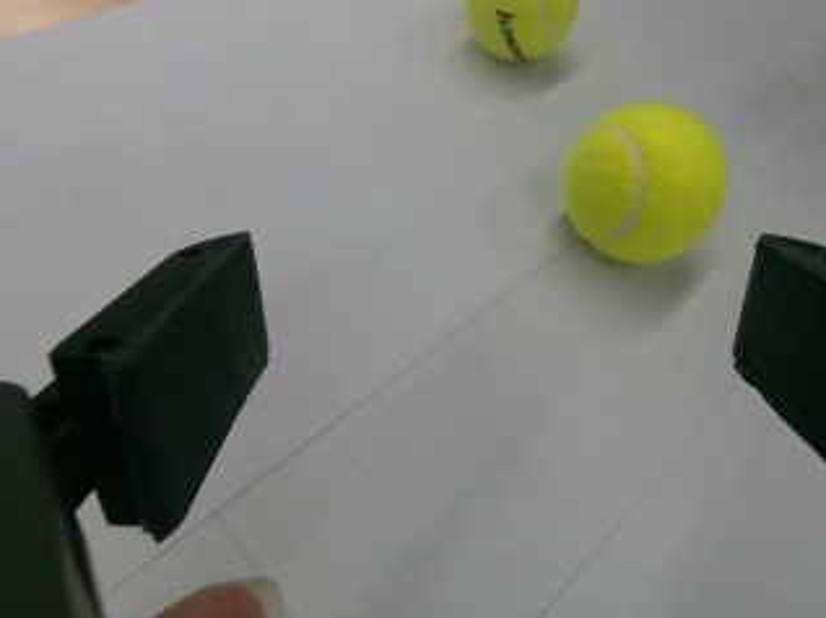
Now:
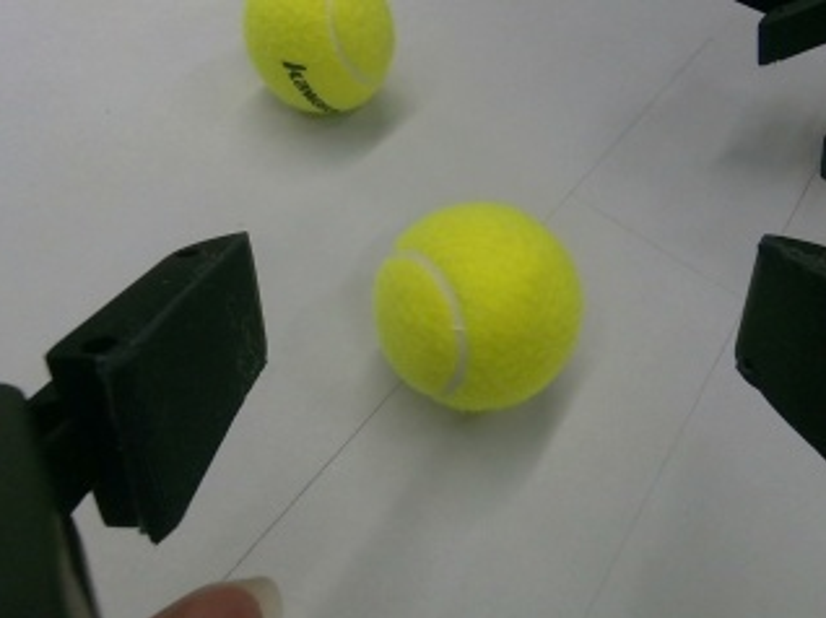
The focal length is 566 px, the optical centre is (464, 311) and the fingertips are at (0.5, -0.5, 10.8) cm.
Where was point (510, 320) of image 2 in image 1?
[679, 173]
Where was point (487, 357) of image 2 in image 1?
[658, 200]
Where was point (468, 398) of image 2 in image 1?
[632, 241]
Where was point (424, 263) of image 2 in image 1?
[617, 132]
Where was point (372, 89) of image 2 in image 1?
[557, 43]
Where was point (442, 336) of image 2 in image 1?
[627, 181]
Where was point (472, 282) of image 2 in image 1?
[654, 143]
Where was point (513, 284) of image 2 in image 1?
[683, 148]
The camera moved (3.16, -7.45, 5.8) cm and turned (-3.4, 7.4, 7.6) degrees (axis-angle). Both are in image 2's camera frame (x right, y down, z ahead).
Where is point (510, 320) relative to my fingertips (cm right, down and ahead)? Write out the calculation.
In image 1: (679, 173)
Lens distortion: small
Without the rotation = (679, 173) rotated by (3.4, -7.4, -7.6) degrees = (580, 121)
Shift in y = 121 - 320 = -199 px
Pixels from centre = 121 - 311 = -190 px
Depth = (focal length * move down - pixels from centre * move ahead) / shift = (566 * (-7.45) - (-190) * 5.8) / (-199) = (-4216.7 - (-1102)) / (-199) = -3114.7 / (-199) = 15.7 cm
Right of the camera = (x - centre x) * depth / focal length = (510 - 464) * 15.7 / 566 = 1.3 cm
Down from the camera = (y - centre y) * depth / focal length = (320 - 311) * 15.7 / 566 = 0.2 cm
Offset = (right, down, depth) - fingertips = (1.3, 0.2, 15.7) - (0.5, -0.5, 10.8) = (0.8, 0.7, 4.9) cm
Between the fingers? no
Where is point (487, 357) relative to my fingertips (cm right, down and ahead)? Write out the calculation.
In image 1: (658, 200)
Lens distortion: small
Without the rotation = (658, 200) rotated by (3.4, -7.4, -7.6) degrees = (564, 149)
Shift in y = 149 - 357 = -208 px
Pixels from centre = 149 - 311 = -162 px
Depth = (focal length * move down - pixels from centre * move ahead) / shift = (566 * (-7.45) - (-162) * 5.8) / (-208) = (-4216.7 - (-939.6)) / (-208) = -3277.1 / (-208) = 15.8 cm
Right of the camera = (x - centre x) * depth / focal length = (487 - 464) * 15.8 / 566 = 0.6 cm
Down from the camera = (y - centre y) * depth / focal length = (357 - 311) * 15.8 / 566 = 1.3 cm
Offset = (right, down, depth) - fingertips = (0.6, 1.3, 15.8) - (0.5, -0.5, 10.8) = (0.1, 1.8, 5.0) cm
Between the fingers? no
